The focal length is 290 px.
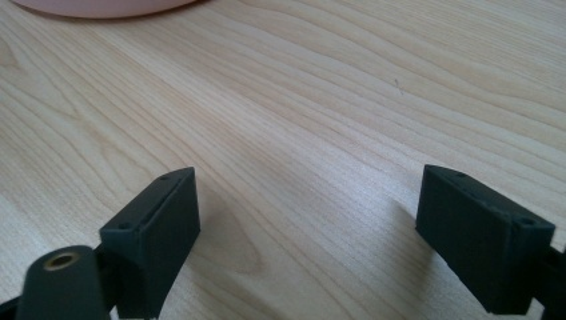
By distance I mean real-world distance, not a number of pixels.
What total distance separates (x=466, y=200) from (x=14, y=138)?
16.8cm

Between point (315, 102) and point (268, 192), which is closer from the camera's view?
point (268, 192)

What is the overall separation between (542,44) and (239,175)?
0.554 feet

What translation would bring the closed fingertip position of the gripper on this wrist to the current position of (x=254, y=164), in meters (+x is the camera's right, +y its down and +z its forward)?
(-0.020, -0.005, 0.004)

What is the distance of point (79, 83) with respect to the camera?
13.8cm

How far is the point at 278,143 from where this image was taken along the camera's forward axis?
0.12 meters

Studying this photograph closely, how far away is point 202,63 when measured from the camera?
144 mm

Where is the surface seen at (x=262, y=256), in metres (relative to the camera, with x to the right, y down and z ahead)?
(-0.007, 0.033, 0.098)

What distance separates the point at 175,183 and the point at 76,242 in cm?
5.6

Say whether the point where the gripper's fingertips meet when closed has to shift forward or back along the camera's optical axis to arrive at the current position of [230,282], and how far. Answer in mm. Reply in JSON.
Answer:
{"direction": "back", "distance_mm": 18}

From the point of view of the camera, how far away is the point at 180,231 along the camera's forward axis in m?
0.07

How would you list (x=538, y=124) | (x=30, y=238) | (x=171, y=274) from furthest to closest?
1. (x=538, y=124)
2. (x=30, y=238)
3. (x=171, y=274)

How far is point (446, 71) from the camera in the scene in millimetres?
140

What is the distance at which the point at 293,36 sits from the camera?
154 millimetres

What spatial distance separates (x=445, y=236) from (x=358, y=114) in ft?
0.22

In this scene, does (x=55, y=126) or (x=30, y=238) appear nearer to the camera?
(x=30, y=238)

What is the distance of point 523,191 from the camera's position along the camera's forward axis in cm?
10.9

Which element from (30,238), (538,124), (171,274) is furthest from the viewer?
(538,124)

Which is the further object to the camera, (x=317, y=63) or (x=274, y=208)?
(x=317, y=63)

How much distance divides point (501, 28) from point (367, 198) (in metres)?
0.13

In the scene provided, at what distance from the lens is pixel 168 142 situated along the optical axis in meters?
0.12

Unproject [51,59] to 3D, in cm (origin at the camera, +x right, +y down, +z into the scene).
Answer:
(-11.8, -5.1, 14.7)

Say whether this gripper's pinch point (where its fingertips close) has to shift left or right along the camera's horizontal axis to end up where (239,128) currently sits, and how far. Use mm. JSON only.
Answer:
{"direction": "left", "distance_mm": 27}

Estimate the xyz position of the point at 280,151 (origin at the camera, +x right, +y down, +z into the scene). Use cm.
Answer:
(-0.1, -0.3, 11.9)

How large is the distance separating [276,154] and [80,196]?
7.7cm

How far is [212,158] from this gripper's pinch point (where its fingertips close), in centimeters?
3.8

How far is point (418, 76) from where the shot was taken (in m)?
0.14
